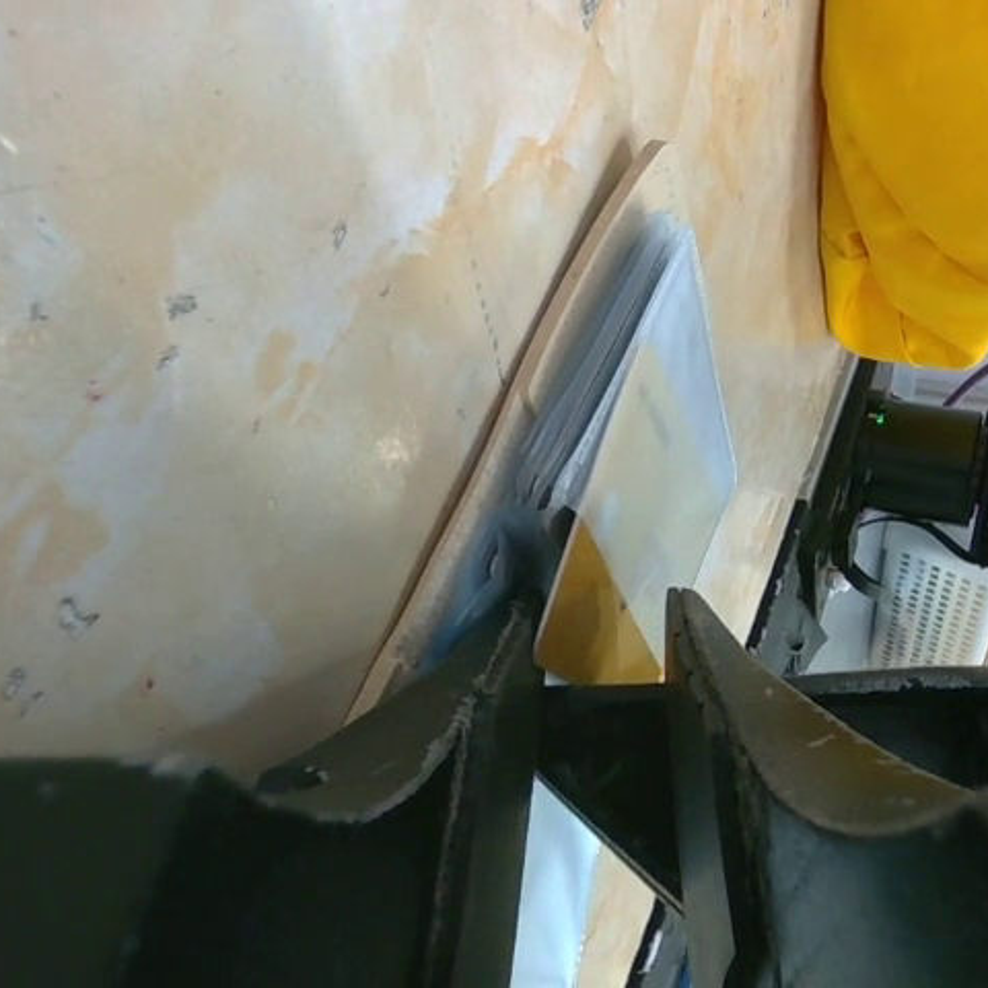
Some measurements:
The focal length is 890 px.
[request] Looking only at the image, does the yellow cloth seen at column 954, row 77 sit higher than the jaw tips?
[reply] yes
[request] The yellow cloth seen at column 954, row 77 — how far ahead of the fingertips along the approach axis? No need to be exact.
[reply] 0.18 metres
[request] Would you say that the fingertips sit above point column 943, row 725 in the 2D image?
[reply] yes
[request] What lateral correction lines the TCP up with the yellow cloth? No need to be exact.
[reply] right by 0.10 metres
